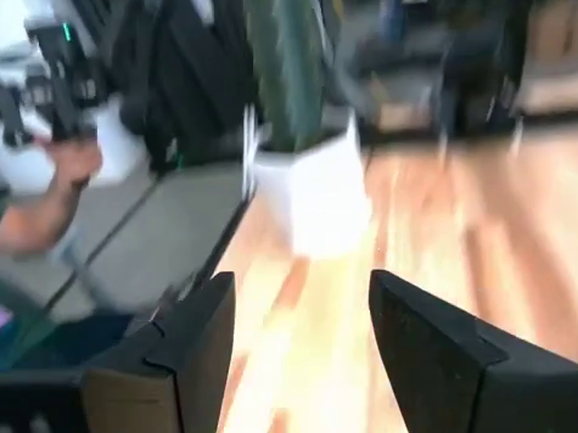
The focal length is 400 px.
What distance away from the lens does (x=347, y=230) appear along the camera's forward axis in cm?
50.2

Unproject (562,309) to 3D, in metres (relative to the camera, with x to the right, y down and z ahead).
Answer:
(0.256, 0.087, 0.378)

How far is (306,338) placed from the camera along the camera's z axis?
1.372ft

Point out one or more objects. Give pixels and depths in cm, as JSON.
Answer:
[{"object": "pot", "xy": [318, 193], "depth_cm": 45.7}]

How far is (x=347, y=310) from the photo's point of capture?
1.432 feet

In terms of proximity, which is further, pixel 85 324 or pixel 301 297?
pixel 85 324

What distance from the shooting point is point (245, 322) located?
455 mm

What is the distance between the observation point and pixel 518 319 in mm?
380

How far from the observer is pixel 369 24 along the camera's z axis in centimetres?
119.2

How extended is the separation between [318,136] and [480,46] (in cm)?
29.4

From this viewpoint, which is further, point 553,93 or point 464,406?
point 553,93

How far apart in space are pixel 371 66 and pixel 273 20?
0.637 metres

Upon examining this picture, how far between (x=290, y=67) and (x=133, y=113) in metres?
0.457

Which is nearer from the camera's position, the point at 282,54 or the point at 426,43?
the point at 282,54

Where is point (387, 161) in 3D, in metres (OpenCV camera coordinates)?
(0.166, -0.094, 0.676)

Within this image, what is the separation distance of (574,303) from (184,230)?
53.6 cm

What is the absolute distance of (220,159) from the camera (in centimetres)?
80.4

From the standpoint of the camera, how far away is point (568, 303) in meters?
0.382
